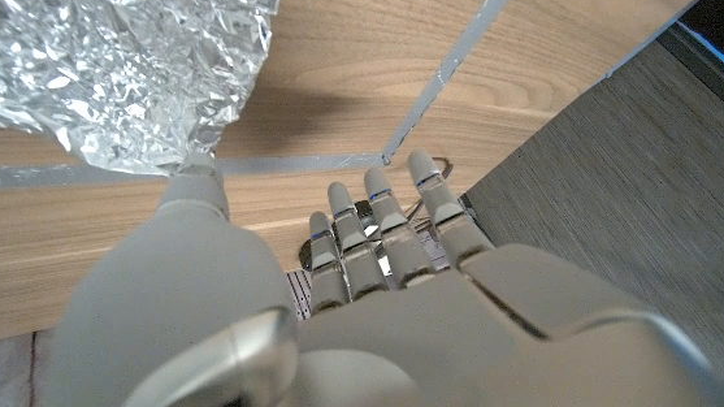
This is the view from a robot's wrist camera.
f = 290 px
Input: What is the distance between the camera and the spot at pixel (364, 125)?
Output: 0.245 metres
Input: What is the distance between the camera and the spot at pixel (289, 8)?
Output: 0.146 metres
Input: What is the distance between the camera and the spot at pixel (472, 24)?
Output: 0.208 metres
Input: What is the distance between the camera and the spot at pixel (333, 25)?
Output: 0.164 metres
Input: What is the distance between the camera and the spot at pixel (29, 293)?
Output: 0.239 metres
Input: What is the distance between the camera and the spot at pixel (614, 117)?
Output: 1.311 metres
Input: Estimate how far the spot at pixel (614, 117) lies from the spot at pixel (364, 125) in the physical scene.
Output: 1.498 metres
